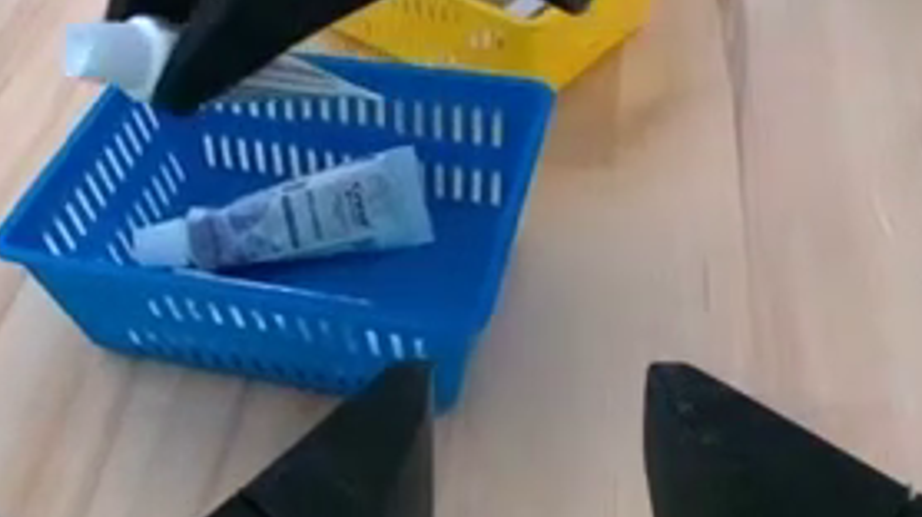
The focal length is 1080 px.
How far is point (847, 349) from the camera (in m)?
0.347
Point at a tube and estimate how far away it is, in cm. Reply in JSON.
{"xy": [353, 207], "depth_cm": 37.3}
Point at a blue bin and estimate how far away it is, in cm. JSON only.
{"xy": [310, 323], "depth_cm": 30.9}
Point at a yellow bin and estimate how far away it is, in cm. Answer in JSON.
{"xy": [426, 24], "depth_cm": 43.4}
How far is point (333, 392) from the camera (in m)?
0.342
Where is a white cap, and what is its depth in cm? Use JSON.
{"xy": [117, 51], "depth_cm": 27.7}
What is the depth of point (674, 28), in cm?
47.9
